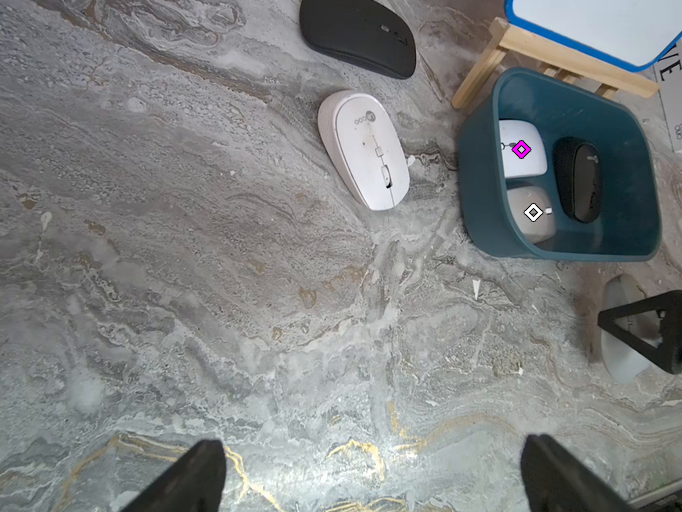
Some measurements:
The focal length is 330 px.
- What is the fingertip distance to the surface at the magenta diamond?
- 319 millimetres.
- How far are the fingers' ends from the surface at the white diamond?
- 298 millimetres.
